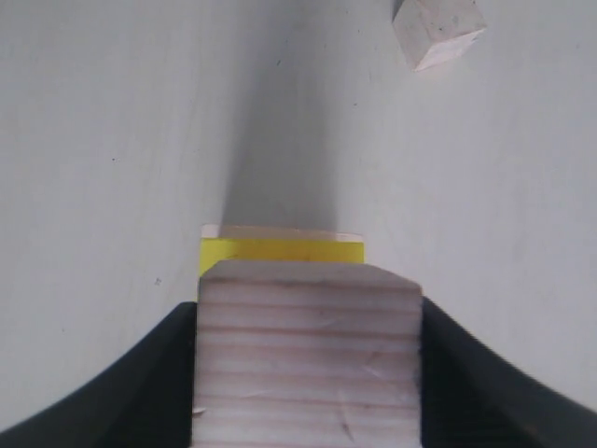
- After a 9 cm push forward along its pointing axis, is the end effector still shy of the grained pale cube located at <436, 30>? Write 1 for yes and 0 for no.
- 1
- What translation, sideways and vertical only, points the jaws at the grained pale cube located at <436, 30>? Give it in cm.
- Right by 9.1 cm; up by 7.6 cm
